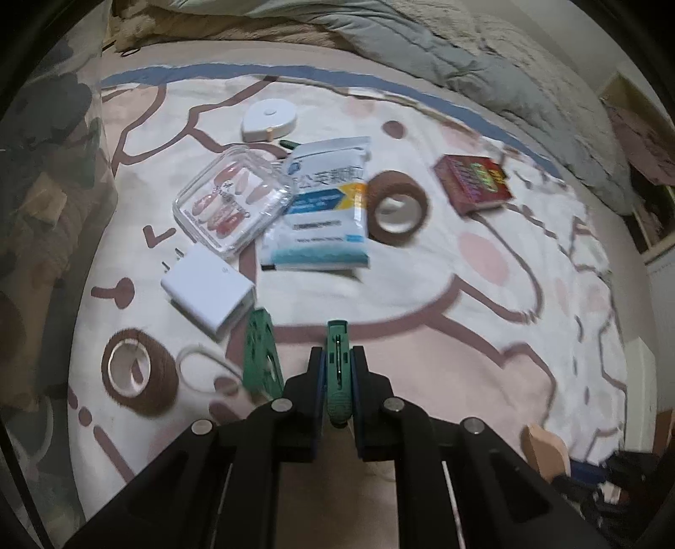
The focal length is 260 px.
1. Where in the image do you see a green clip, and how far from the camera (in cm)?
(338,358), 11.5 cm
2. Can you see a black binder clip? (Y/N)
N
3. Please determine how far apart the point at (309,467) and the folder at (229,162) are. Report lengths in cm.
folder not found
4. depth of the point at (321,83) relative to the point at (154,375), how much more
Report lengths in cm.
11.8
